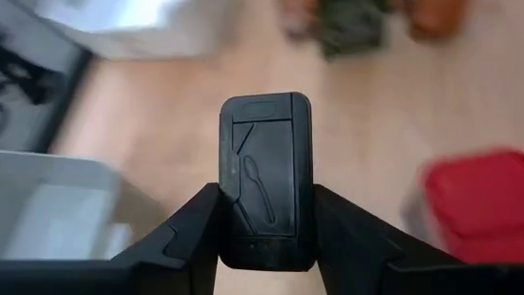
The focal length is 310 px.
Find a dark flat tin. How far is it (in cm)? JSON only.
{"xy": [267, 180], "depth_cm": 9.6}
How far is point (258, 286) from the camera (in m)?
0.23
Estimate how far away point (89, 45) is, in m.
0.37
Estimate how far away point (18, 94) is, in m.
1.93
